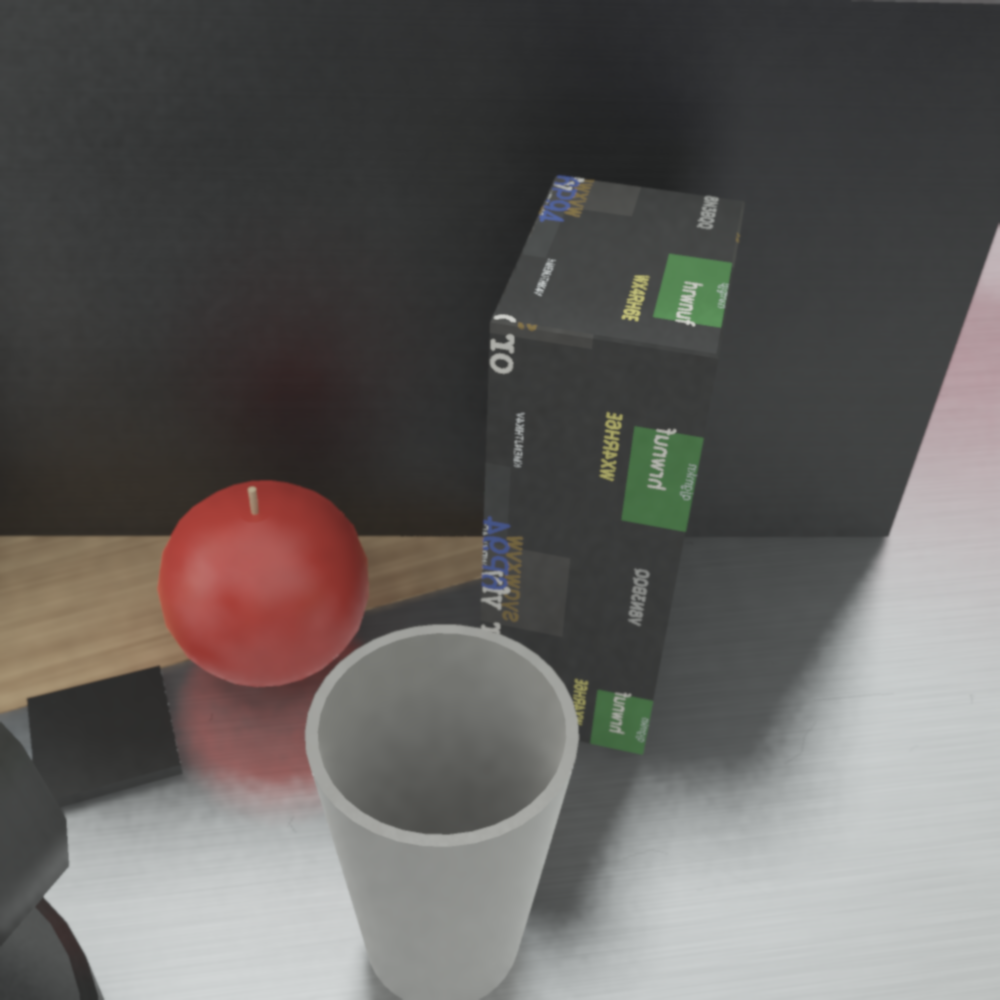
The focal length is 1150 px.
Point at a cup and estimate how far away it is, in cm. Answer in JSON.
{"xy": [442, 771], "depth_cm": 34.0}
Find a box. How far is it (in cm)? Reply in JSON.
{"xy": [601, 435], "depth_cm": 31.7}
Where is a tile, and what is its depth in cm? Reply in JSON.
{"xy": [103, 736], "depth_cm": 39.7}
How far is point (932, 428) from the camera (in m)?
0.552
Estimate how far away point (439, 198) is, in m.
0.381
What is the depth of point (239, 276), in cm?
39.8
